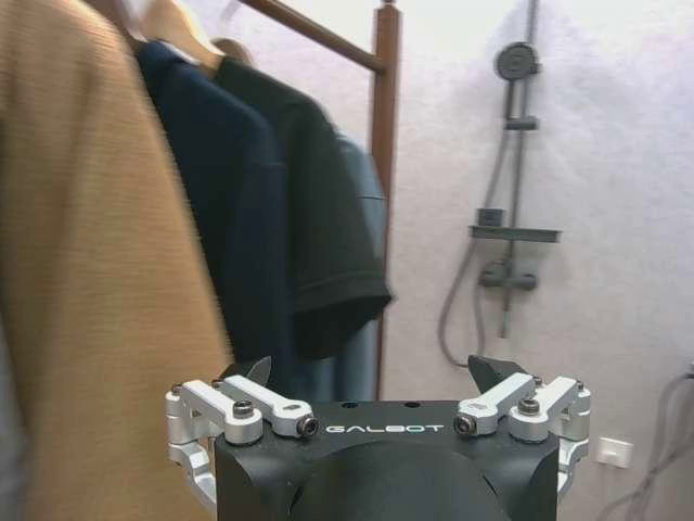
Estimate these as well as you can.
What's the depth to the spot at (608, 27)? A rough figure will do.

136 centimetres

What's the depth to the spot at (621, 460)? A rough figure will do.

144 centimetres

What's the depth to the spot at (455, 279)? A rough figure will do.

157 centimetres

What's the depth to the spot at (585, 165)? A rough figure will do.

141 centimetres

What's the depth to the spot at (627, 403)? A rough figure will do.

143 centimetres

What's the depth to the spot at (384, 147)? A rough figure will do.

79 centimetres

